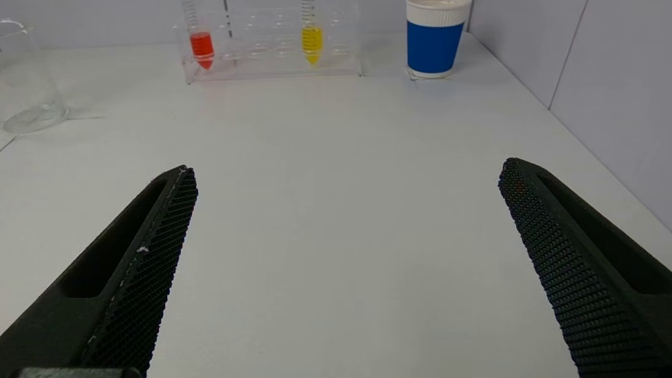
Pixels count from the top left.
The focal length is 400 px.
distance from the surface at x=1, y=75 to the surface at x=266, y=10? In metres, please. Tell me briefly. approx 0.381 metres
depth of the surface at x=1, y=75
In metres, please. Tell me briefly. Somewhere near 0.395 metres.
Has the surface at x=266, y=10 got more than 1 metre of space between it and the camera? No
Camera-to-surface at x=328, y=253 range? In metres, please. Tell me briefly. The depth is 0.288 metres.
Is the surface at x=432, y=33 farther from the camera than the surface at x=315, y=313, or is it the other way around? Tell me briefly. The surface at x=432, y=33 is deeper.
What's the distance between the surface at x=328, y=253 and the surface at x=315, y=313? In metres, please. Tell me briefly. Somewhere around 0.051 metres.
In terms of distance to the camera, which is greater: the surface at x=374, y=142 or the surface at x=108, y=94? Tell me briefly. The surface at x=108, y=94, it's more distant.
